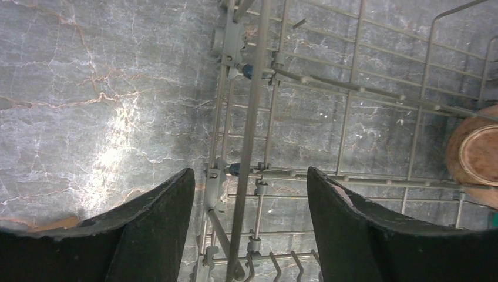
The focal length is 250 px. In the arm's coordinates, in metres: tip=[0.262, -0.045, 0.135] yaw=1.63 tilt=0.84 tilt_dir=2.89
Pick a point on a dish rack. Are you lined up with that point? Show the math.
Dish rack: pixel (426, 100)
Spot straight below the gripper: (213, 149)
Error right in the image: about 0.305 m
Error up in the image: about 0.057 m
Image right, in the arm's axes = (cos(yaw), sin(yaw)) = (cos(1.63), sin(1.63)) = (-0.059, 0.998)
Image up, in the arm's axes = (-sin(yaw), cos(yaw)) = (-0.998, -0.059)
Move = error right * image right + error up * image up = 0.305 * (-0.059, 0.998) + 0.057 * (-0.998, -0.059) = (-0.075, 0.301) m
Goal = tip + move = (0.262, -0.045) + (-0.075, 0.301) = (0.187, 0.256) m
Length of the move = sqrt((-0.075)^2 + 0.301^2) = 0.310 m
Lined up (within 0.02 m)? 0.310 >= 0.02, so no
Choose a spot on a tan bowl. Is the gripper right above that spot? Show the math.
Tan bowl: pixel (473, 144)
Spot straight below the gripper: (213, 149)
Error right in the image: about 0.285 m
Error up in the image: about 0.001 m
Image right, in the arm's axes = (cos(yaw), sin(yaw)) = (cos(1.63), sin(1.63)) = (-0.059, 0.998)
Image up, in the arm's axes = (-sin(yaw), cos(yaw)) = (-0.998, -0.059)
Move = error right * image right + error up * image up = 0.285 * (-0.059, 0.998) + 0.001 * (-0.998, -0.059) = (-0.018, 0.284) m
Goal = tip + move = (0.262, -0.045) + (-0.018, 0.284) = (0.244, 0.239) m
Length of the move = sqrt((-0.018)^2 + 0.284^2) = 0.285 m
Lined up (within 0.02 m)? 0.285 >= 0.02, so no
